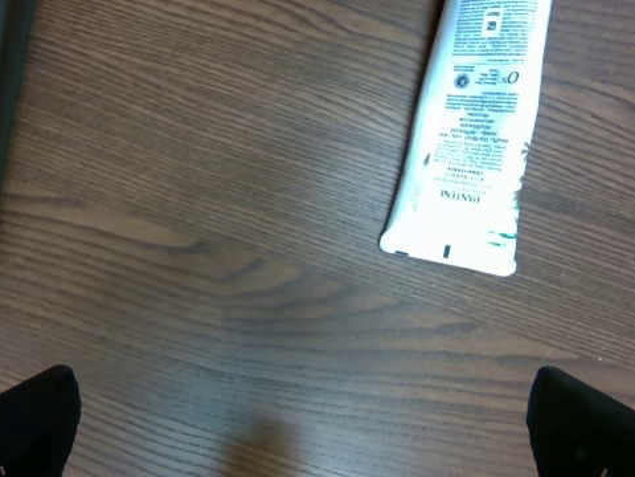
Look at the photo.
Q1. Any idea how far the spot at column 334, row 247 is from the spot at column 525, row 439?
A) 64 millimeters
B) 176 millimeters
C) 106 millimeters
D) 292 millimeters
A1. B)

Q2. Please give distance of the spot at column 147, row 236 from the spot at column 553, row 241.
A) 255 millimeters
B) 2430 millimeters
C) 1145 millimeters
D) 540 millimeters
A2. A)

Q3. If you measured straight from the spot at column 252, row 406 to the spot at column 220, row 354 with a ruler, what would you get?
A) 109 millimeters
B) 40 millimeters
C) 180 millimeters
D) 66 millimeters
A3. B)

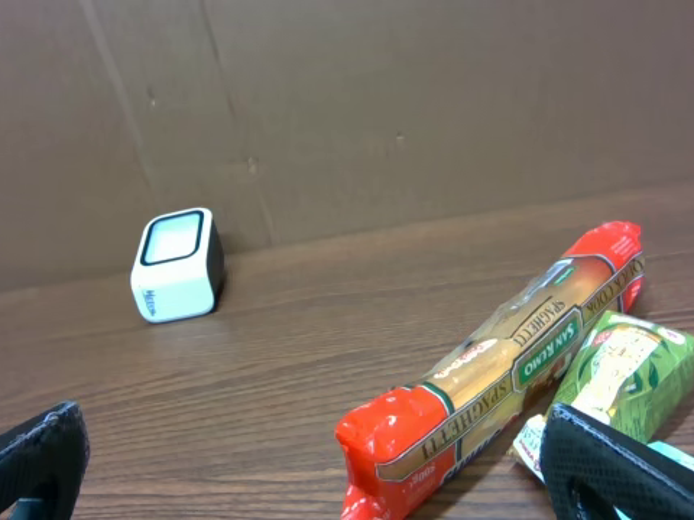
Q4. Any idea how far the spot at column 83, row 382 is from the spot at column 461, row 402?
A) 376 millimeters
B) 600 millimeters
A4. A)

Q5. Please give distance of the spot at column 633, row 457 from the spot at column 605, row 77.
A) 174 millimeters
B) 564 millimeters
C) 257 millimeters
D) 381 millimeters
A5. B)

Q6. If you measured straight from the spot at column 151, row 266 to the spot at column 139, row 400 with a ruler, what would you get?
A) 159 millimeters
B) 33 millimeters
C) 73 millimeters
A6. A)

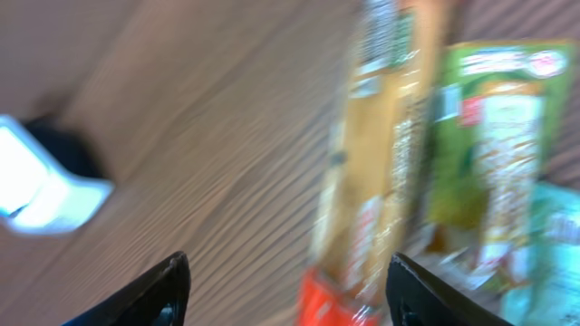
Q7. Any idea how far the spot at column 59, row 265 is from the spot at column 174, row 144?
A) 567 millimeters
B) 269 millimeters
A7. B)

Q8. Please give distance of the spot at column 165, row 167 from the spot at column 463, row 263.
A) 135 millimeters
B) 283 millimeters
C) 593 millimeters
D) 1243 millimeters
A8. B)

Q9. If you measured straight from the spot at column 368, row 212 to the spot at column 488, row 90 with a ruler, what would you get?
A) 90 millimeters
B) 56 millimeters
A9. A)

